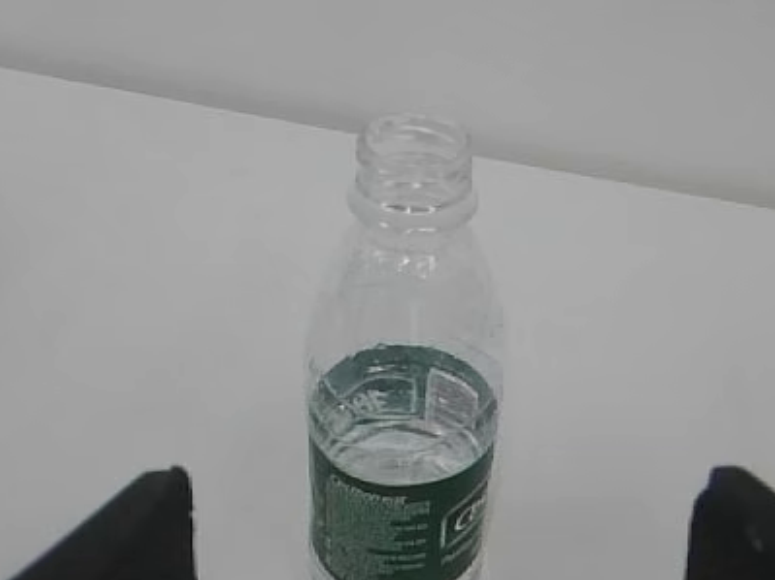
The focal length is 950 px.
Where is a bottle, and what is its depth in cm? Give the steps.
Pixel: (404, 476)
Endpoints: (307, 377), (502, 377)
Size in pixels = 502 − 307 = 195 px
True size ≈ 5.7 cm
Depth = focal length × true size ÷ size in pixels = 950 × 5.7 ÷ 195 = 27.8 cm
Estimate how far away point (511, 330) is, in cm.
45.5
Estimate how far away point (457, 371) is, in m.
0.265
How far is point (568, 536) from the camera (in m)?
0.361
